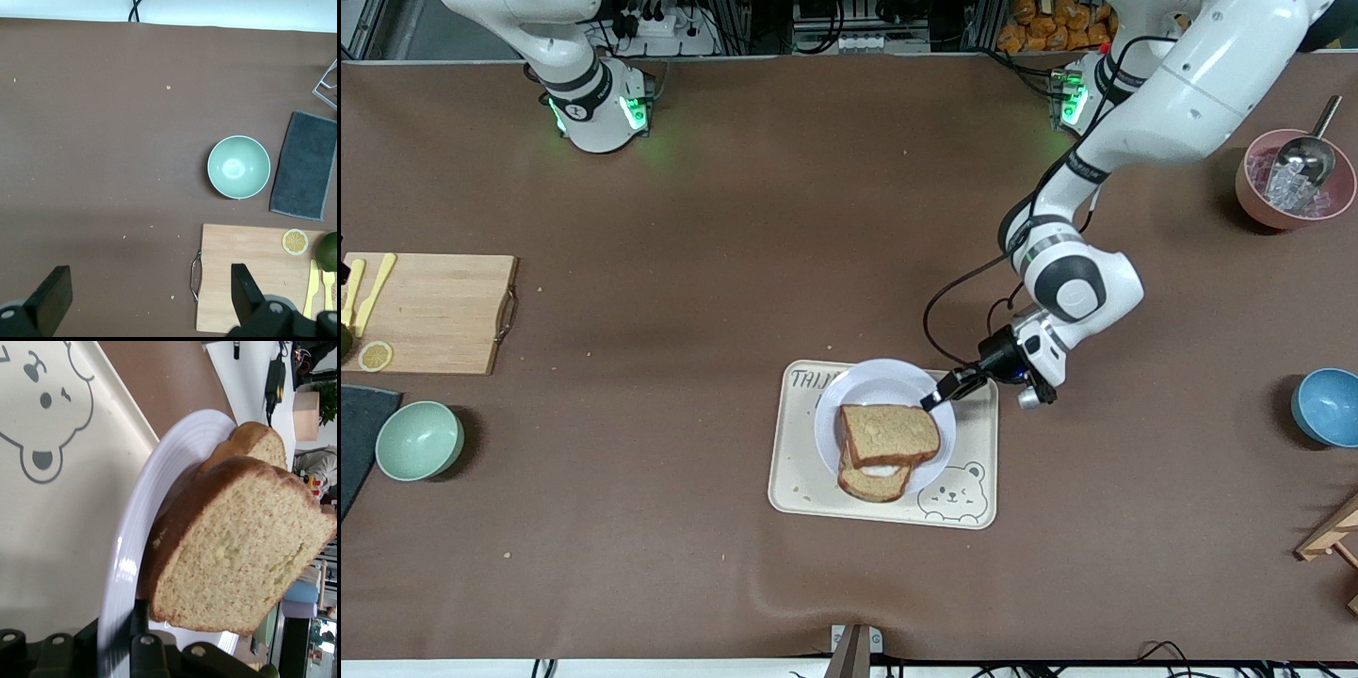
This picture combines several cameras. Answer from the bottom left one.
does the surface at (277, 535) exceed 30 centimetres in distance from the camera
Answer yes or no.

no

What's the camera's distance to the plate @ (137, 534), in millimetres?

Looks like 134 millimetres.

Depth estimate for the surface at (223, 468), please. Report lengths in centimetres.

Its depth is about 15.2 centimetres.

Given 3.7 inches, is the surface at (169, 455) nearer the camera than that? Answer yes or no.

no

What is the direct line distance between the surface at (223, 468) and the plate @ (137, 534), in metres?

Looks like 0.054 metres.

